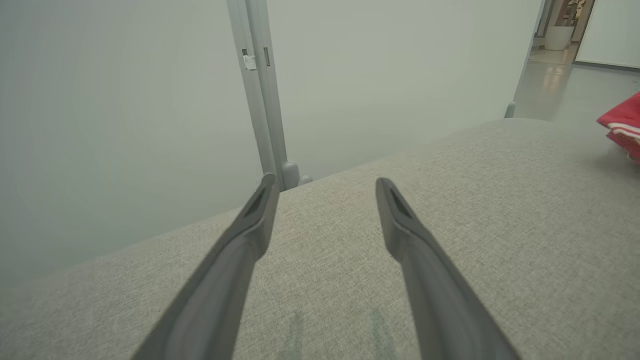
Give me the range from the camera to the grey post at (260, 100). I need it in millimetres. A rough figure will do. Reply in plain English. -> About 506 mm.
whether pixel (237, 46) is farther from the viewer than pixel (465, 196) -> Yes.
What is the depth value of pixel (101, 260) in millimetres? A rough figure will do. Reply in plain English. -> 221 mm from the camera.
What is the depth value of pixel (307, 14) in millimetres? A rough figure will do. Reply in plain English. -> That's 479 mm.
Depth of pixel (237, 155) from the viewer in millimetres? A rough figure will do. Reply in plain English. -> I'd say 524 mm.
